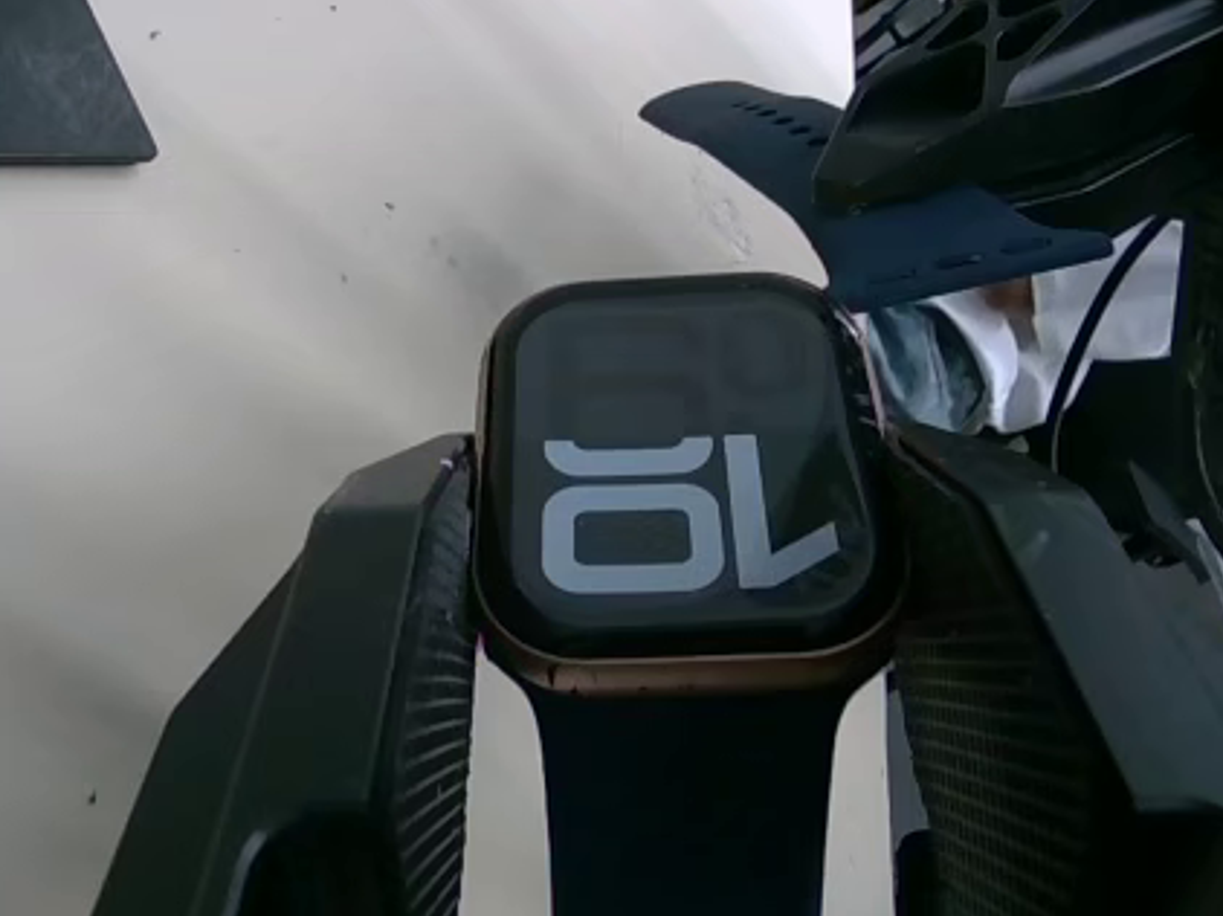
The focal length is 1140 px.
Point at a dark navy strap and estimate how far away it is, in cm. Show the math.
Pixel: (685, 801)
Opposite edges: (552, 875), (821, 875)
Apparent size = 821 - 552 = 269 px
True size ~ 2.2 cm
Distance = focal length * true size / apparent size = 1140 * 2.2 / 269 = 9.3 cm
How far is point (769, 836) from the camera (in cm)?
8.9
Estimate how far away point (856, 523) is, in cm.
8.8
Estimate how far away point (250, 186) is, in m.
0.18
